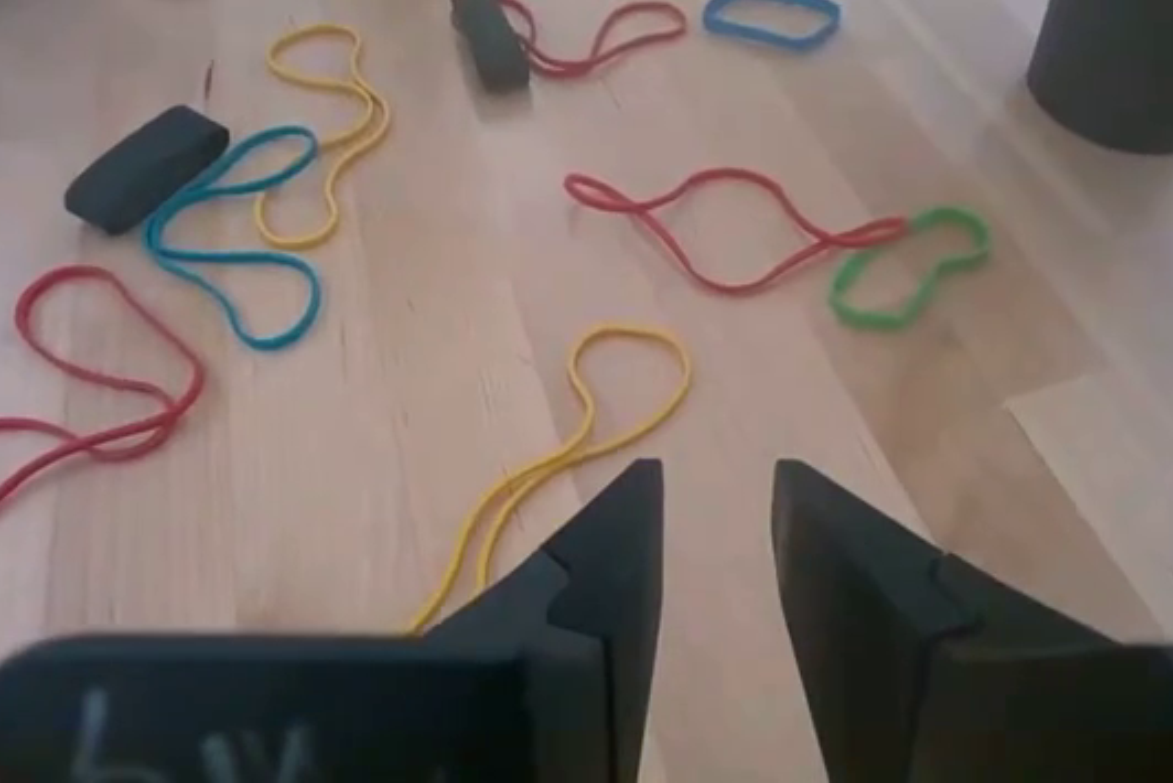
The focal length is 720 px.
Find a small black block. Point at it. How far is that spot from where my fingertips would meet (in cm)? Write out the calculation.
Where the fingertips would meet: at (721, 506), depth ≈ 10.9 cm
Small black block: at (140, 173), depth ≈ 25.4 cm
Ahead = object depth - fingertip depth = 25.4 - 10.9 = 14.5 cm
Right of the fingertips ≈ -19.4 cm
Down from the fingertips ≈ -9.4 cm
Distance = √(ahead² + right² + down²) = √(14.5² + (-19.4)² + (-9.4)²) = 26.0 cm
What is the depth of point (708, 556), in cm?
20.1
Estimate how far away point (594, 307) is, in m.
0.248
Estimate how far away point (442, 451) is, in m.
0.215
